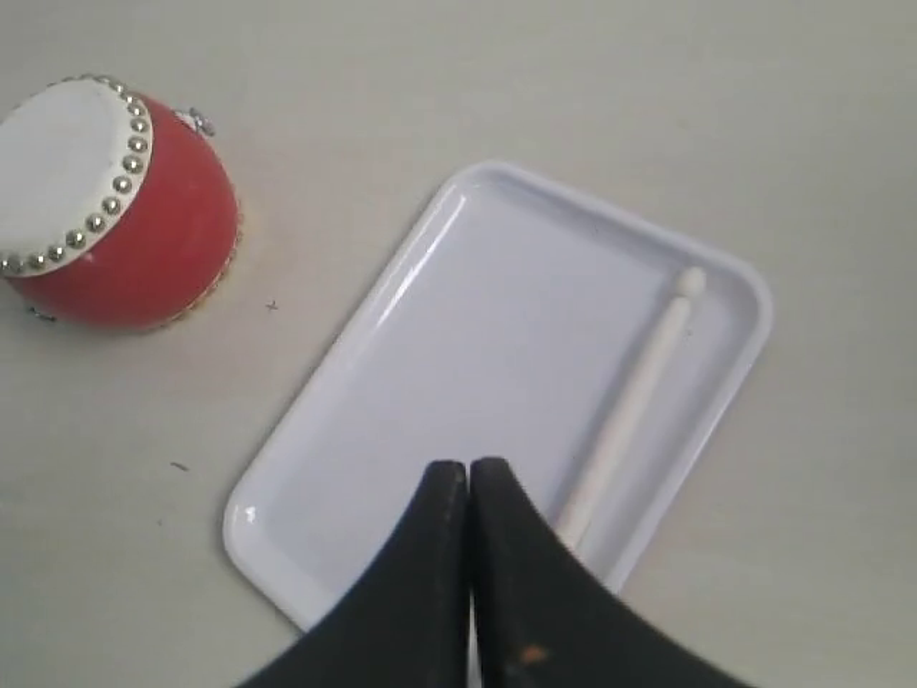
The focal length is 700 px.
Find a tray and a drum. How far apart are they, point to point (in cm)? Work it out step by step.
Tray: pixel (473, 330), depth ≈ 38.2 cm
Drum: pixel (122, 215), depth ≈ 36.6 cm
Offset in the image plane ≈ 19.0 cm
Depth offset = 38.2 - 36.6 = 1.6 cm
Straight-line distance = sqrt(offset in the image plane^2 + depth offset^2) = sqrt(19.0^2 + 1.6^2) = 19.1 cm
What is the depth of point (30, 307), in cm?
49.5
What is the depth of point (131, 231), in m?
0.371
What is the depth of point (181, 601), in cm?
38.4
